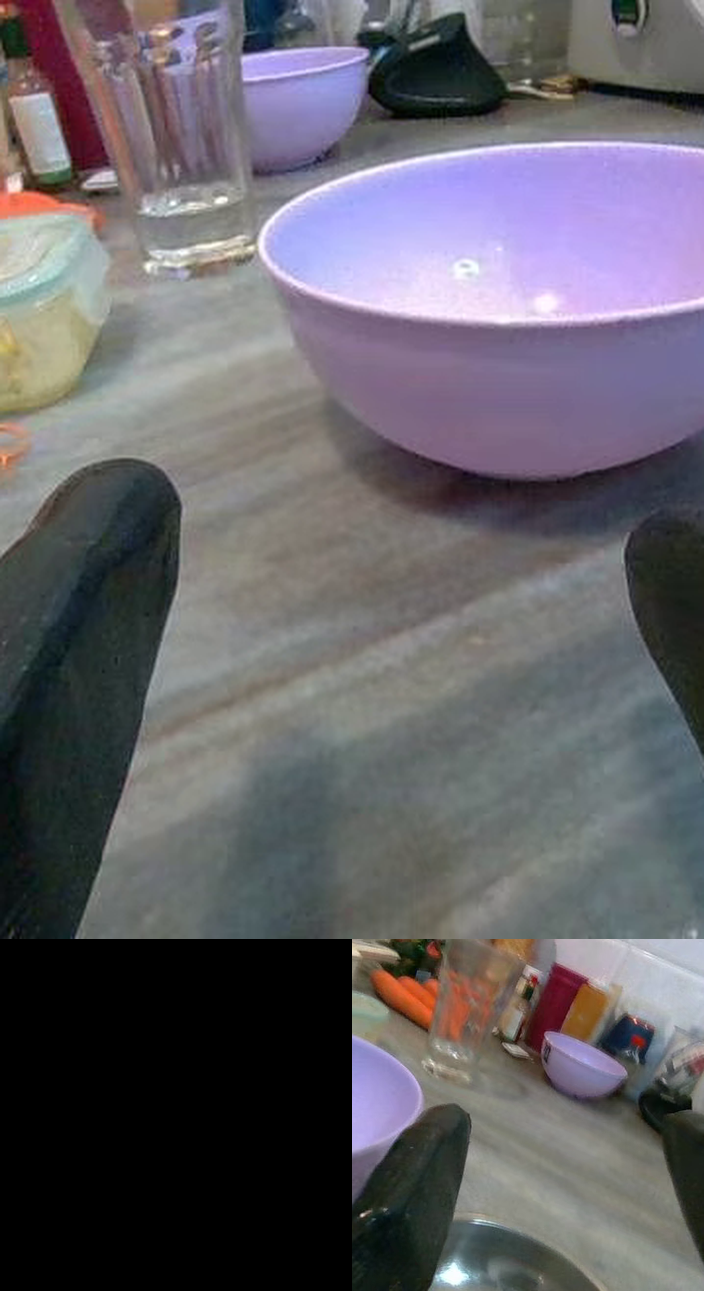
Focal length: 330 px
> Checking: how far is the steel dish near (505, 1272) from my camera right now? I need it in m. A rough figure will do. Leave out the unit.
0.16
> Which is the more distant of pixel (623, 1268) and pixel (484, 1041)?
pixel (484, 1041)
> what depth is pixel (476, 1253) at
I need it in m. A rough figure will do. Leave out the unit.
0.16
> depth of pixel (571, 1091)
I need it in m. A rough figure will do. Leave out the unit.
0.48
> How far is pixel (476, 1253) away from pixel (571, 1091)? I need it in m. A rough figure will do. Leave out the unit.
0.34
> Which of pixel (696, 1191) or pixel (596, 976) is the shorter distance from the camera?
pixel (696, 1191)
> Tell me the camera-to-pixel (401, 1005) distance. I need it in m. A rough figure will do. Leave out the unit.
0.48
